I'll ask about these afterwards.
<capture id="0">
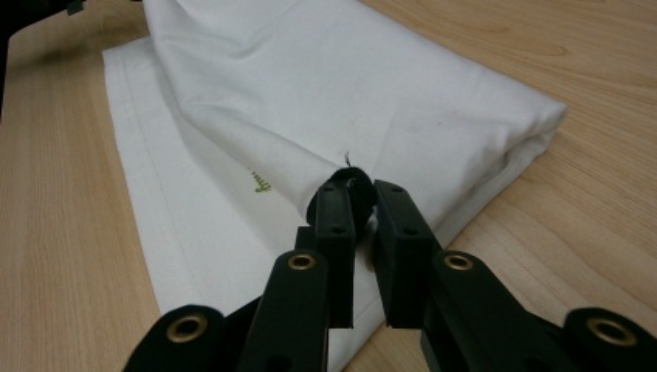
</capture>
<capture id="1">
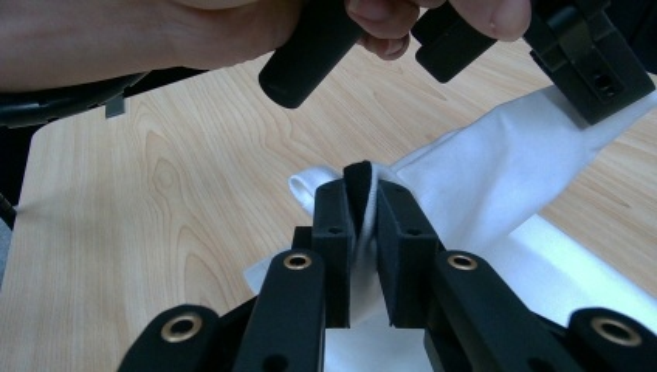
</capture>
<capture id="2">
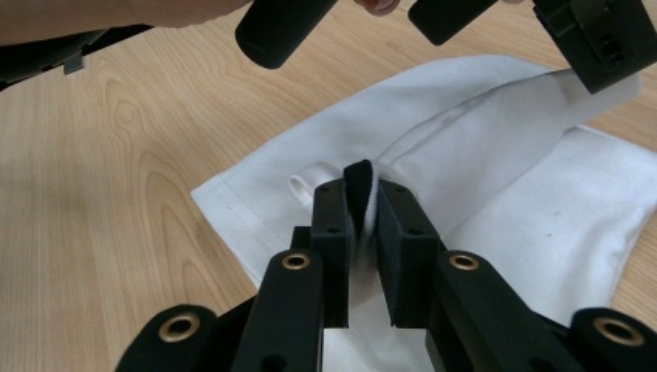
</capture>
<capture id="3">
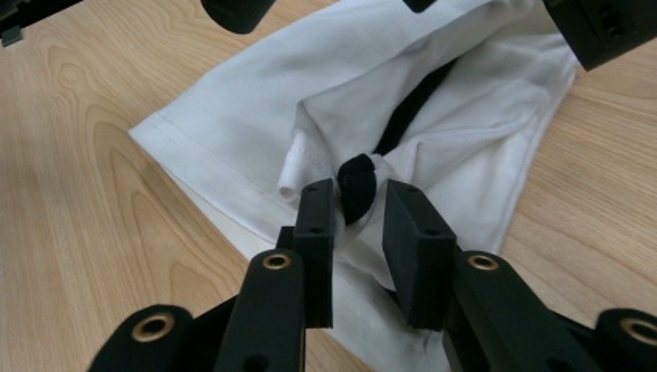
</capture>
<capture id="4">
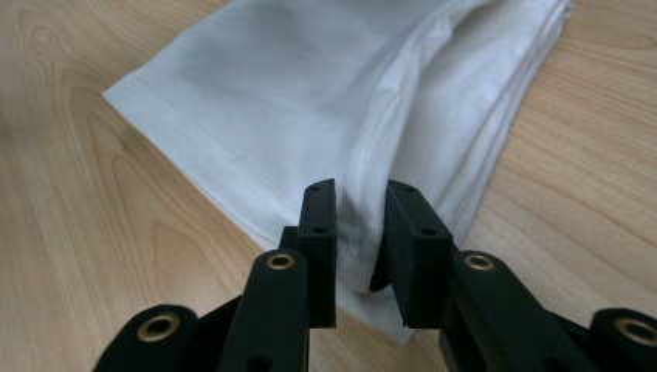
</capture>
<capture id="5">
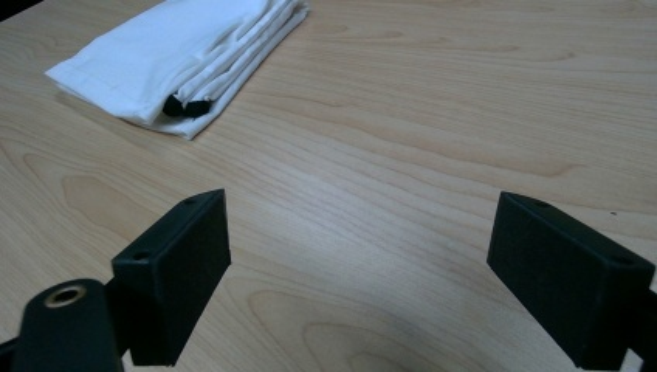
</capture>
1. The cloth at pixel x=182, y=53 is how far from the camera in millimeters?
approximately 268 millimetres
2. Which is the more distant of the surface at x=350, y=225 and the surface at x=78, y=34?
the surface at x=78, y=34
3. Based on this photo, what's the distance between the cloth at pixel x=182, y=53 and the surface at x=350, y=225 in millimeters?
approximately 207 millimetres
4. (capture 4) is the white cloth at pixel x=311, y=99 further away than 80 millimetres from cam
yes
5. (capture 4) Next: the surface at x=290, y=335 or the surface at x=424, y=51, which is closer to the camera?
the surface at x=290, y=335
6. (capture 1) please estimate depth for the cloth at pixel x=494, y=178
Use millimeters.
approximately 142 millimetres
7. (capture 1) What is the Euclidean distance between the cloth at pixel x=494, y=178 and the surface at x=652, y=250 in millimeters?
approximately 157 millimetres
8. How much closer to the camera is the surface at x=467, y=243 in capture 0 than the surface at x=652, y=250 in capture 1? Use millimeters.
73 millimetres
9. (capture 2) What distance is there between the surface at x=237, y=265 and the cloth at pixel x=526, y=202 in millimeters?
approximately 150 millimetres
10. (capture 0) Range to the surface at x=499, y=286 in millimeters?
approximately 63 millimetres
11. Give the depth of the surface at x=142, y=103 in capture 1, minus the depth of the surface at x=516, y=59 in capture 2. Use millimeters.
159 millimetres
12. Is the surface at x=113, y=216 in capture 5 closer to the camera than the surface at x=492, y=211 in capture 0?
no
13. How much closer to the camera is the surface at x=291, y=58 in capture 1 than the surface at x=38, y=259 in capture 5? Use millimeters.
48 millimetres
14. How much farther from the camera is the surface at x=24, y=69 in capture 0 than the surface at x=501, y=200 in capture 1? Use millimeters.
220 millimetres
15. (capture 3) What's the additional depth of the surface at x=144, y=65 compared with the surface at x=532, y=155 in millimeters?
approximately 126 millimetres
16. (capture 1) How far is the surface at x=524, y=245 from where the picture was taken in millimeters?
approximately 211 millimetres
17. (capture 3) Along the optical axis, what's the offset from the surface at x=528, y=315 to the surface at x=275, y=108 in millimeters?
approximately 146 millimetres
